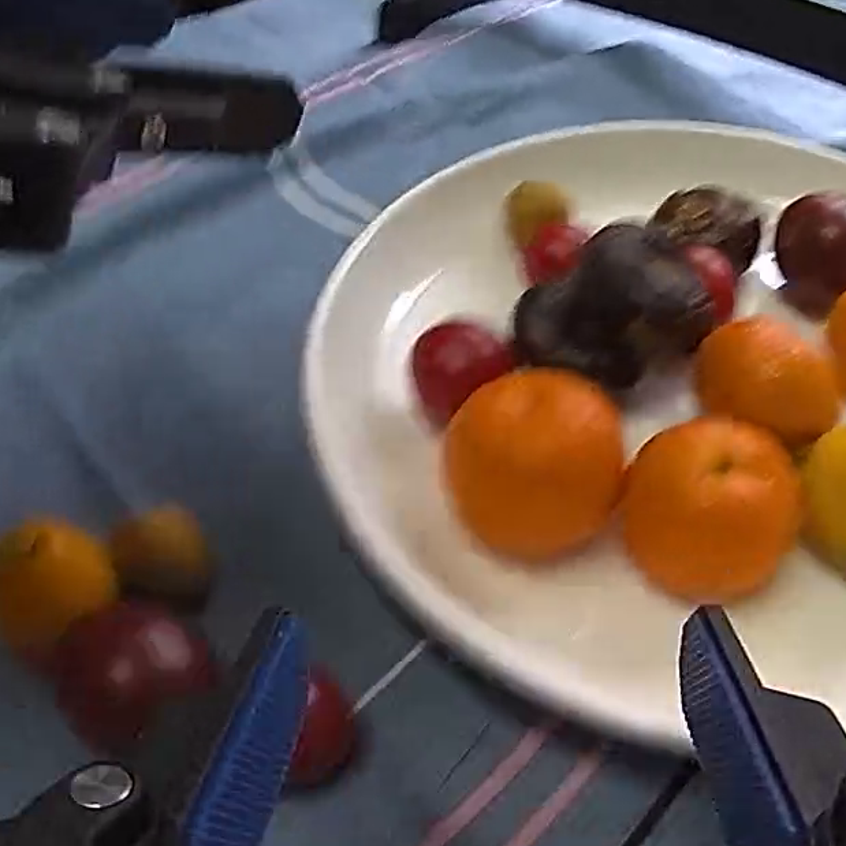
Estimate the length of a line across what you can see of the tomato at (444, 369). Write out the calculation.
True span ≈ 2.6 cm
Opposite edges: (417, 393), (490, 331)
Span in the image = √((490 − 417)² + (393 − 331)²) = 96 px
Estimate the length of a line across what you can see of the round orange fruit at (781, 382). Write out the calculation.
True span ≈ 4.1 cm
Opposite edges: (699, 347), (840, 408)
Span in the image = √((840 − 699)² + (408 − 347)²) = 154 px
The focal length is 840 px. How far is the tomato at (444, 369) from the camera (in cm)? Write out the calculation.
Depth = focal length × true span / span in the image = 840 × 2.6 / 96 = 22.8 cm
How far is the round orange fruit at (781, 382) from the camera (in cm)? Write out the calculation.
Depth = focal length × true span / span in the image = 840 × 4.1 / 154 = 22.4 cm
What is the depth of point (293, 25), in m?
0.49
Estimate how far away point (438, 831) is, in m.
0.17
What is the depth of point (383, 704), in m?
0.19
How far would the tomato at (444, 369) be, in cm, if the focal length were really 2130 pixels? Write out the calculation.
Depth = focal length × true span / span in the image = 2130 × 2.6 / 96 = 57.7 cm
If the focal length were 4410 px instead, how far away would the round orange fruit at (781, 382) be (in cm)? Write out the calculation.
Depth = focal length × true span / span in the image = 4410 × 4.1 / 154 = 117.4 cm
